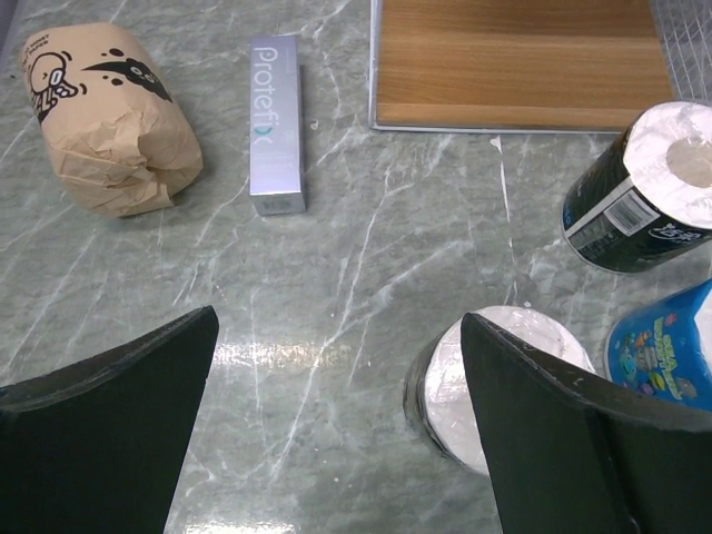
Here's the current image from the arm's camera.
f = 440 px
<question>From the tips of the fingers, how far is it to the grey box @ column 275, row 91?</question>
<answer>30.5cm.</answer>
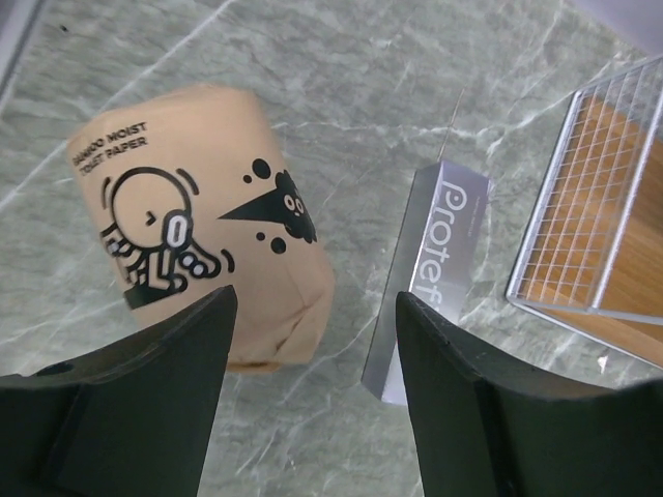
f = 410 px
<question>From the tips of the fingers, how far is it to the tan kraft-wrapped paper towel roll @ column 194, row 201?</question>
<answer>6.6cm.</answer>
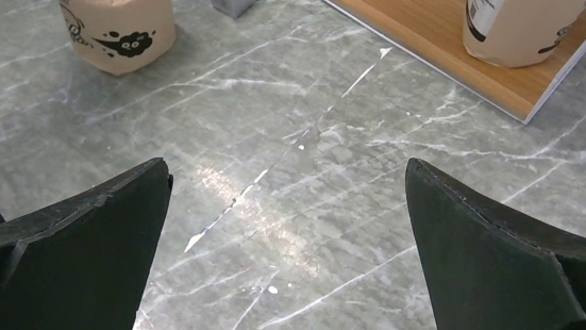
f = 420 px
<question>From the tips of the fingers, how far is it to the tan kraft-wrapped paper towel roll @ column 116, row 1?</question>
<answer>34.4cm.</answer>
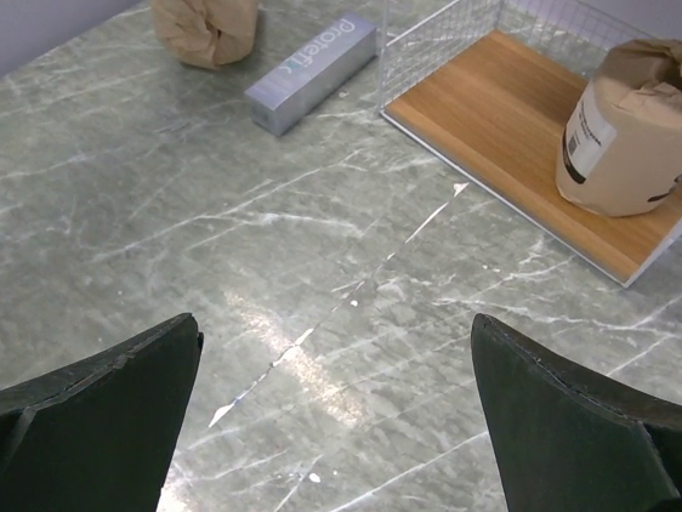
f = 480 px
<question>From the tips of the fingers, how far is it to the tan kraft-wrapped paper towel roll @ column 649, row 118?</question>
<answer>31.7cm.</answer>
